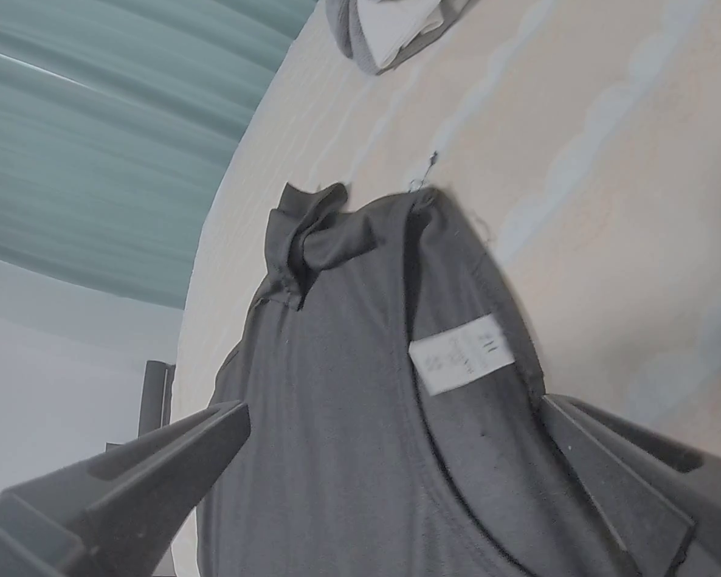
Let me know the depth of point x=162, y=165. About 1.47 meters
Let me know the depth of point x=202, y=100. About 1.25 meters
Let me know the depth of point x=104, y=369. About 2.05 meters
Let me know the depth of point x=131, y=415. About 2.04 meters
